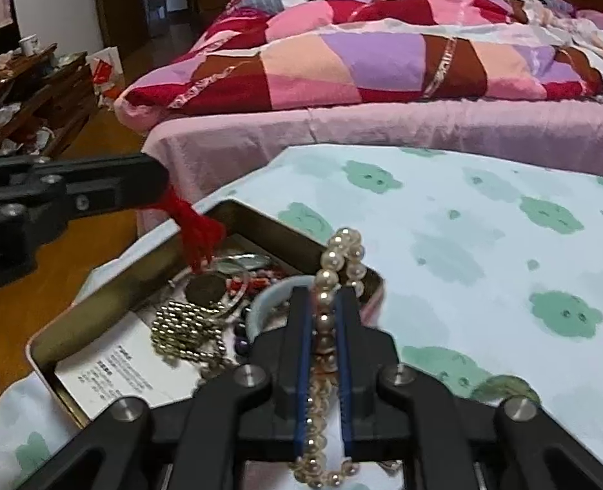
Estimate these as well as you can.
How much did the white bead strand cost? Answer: I can't tell what it cost from the photo.
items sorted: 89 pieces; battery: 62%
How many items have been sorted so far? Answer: So far, 89 pieces have been sorted.
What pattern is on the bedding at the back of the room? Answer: Colorful patchwork
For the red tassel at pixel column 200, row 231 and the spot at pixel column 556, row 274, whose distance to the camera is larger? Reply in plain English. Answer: The spot at pixel column 556, row 274 is more distant.
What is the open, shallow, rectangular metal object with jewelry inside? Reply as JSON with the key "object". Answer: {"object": "tin"}
